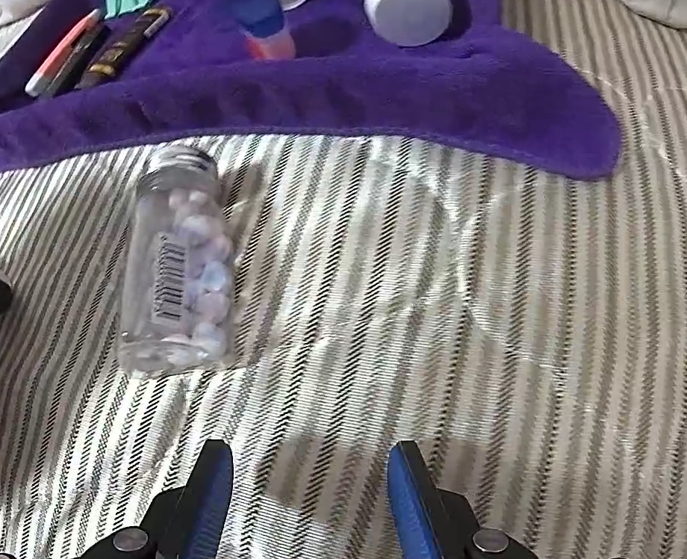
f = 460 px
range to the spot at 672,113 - 160 mm
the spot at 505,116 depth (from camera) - 145 mm
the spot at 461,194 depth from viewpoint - 159 mm
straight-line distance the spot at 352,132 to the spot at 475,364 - 100 mm
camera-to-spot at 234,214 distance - 175 mm
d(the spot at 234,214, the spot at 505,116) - 108 mm
